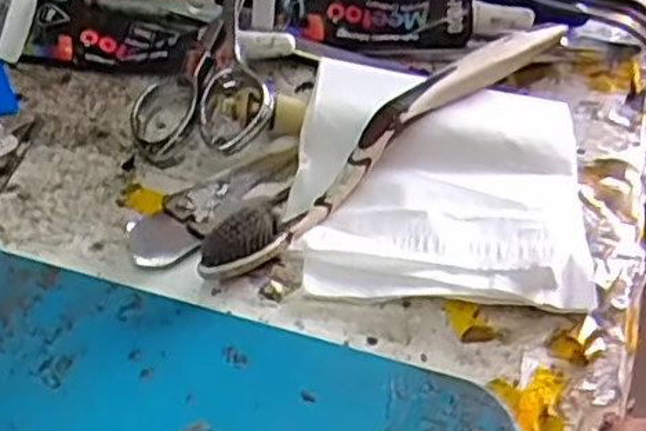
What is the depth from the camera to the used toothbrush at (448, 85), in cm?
28.1
